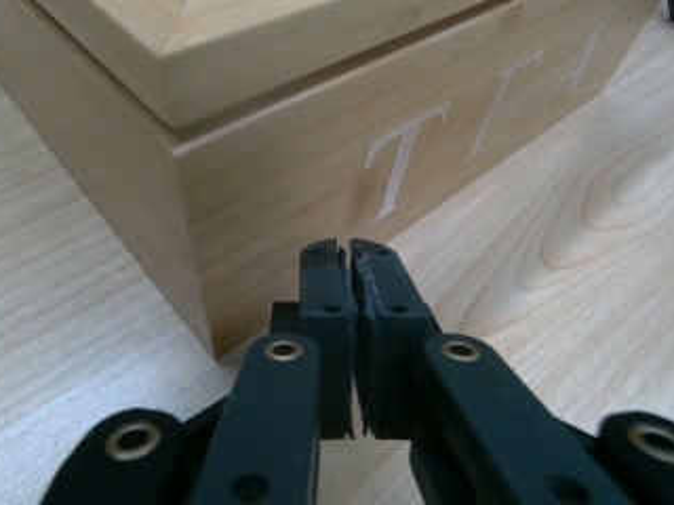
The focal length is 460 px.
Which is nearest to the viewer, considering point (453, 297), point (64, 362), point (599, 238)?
point (64, 362)

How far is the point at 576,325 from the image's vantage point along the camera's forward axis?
14.8 centimetres

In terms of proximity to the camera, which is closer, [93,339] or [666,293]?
[93,339]

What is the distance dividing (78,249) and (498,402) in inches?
5.23

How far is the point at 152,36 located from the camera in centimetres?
6.2

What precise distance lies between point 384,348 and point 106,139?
0.07m

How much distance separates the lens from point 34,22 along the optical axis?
0.10 metres

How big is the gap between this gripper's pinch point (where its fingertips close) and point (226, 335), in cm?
3.5

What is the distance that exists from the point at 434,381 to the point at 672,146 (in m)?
0.21

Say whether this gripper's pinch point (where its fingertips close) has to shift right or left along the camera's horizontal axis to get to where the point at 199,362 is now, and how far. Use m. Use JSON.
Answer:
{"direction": "left", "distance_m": 0.039}

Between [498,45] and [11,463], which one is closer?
[11,463]

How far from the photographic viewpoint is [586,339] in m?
0.14

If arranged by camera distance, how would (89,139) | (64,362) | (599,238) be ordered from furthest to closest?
1. (599,238)
2. (64,362)
3. (89,139)

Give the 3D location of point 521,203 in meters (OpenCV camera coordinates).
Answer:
(0.070, -0.019, 0.180)

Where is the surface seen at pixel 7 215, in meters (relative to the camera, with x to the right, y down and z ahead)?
(-0.112, -0.012, 0.144)

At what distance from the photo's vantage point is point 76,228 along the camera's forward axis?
0.14 metres

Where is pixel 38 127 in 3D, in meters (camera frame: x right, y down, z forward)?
(-0.112, -0.047, 0.161)

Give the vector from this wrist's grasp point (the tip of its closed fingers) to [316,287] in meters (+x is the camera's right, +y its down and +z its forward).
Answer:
(-0.004, 0.000, -0.030)

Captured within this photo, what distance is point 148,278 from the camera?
138 mm

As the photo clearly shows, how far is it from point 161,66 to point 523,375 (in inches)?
4.84

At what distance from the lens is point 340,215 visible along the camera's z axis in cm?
10.7

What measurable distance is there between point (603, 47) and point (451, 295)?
0.13m

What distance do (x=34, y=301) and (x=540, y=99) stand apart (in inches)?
7.43

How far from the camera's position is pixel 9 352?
0.12 metres

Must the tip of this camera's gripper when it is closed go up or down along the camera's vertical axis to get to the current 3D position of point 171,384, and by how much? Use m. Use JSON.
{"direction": "down", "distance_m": 0.029}

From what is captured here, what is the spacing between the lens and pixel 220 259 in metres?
0.10

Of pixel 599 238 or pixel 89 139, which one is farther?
pixel 599 238
